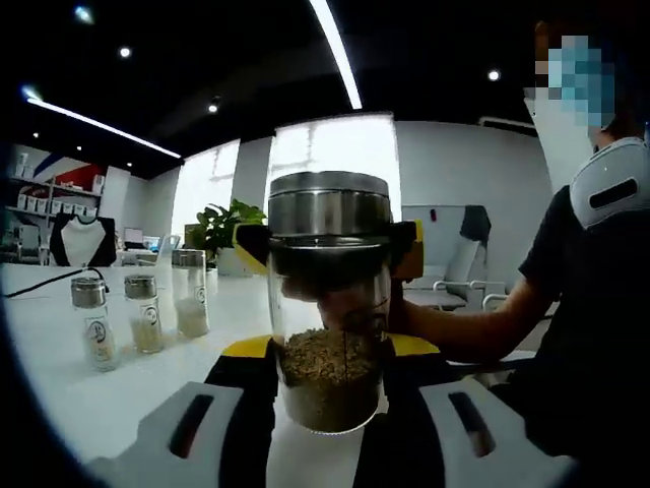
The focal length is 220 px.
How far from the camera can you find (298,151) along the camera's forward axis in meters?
2.67

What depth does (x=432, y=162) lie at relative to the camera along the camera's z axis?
7.060 ft

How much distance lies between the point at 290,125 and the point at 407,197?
6.347 ft

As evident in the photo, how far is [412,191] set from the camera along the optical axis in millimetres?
2206

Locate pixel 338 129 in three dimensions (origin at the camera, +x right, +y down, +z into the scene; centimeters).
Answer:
(9.1, -148.7, 254.2)

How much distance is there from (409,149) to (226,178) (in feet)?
8.80

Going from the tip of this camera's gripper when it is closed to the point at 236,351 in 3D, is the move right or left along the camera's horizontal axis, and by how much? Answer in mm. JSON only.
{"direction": "left", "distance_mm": 45}

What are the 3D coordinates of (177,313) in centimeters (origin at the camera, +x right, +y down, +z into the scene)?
(-21.7, 10.0, 23.0)

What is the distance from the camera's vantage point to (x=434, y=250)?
1908mm

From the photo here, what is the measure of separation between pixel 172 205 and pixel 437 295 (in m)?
4.50

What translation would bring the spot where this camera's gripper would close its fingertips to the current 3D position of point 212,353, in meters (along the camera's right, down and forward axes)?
(-0.139, 0.081, 0.076)

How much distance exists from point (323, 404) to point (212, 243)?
986mm

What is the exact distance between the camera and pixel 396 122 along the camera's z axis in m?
2.30

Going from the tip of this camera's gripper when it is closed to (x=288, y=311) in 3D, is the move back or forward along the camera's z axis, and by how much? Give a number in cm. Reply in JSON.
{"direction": "back", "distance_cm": 3.8}

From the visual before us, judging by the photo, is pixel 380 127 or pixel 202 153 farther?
pixel 202 153

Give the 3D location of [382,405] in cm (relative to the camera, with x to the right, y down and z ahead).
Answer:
(4.1, 13.3, 13.4)

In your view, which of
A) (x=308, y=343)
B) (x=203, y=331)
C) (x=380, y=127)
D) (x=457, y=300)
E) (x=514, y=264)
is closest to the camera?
(x=308, y=343)

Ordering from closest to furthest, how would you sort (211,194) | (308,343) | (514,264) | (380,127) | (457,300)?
(308,343), (457,300), (514,264), (380,127), (211,194)

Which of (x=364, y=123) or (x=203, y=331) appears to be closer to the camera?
(x=203, y=331)

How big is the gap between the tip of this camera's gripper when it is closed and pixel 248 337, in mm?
204

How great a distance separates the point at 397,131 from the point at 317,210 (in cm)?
273.1

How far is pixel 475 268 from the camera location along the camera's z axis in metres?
1.69

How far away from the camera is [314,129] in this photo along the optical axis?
2.63 metres

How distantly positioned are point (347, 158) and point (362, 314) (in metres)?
2.63

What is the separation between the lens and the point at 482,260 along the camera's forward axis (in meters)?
1.69

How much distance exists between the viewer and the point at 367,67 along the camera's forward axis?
179.3 cm

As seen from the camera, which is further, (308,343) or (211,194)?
(211,194)
